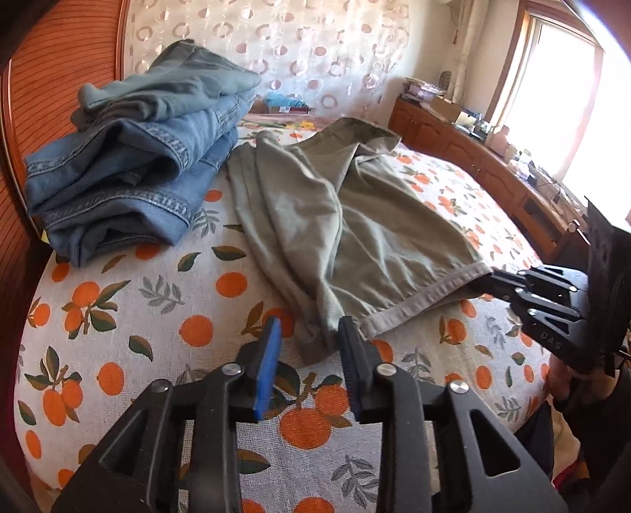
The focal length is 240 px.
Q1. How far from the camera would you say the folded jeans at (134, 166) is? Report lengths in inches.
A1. About 4.8 in

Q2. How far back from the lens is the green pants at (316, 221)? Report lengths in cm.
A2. About 17.8 cm

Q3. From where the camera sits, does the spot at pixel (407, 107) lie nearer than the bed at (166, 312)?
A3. No

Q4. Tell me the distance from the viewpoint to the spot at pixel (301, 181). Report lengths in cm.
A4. About 20.7 cm

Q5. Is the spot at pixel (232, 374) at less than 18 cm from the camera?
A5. Yes

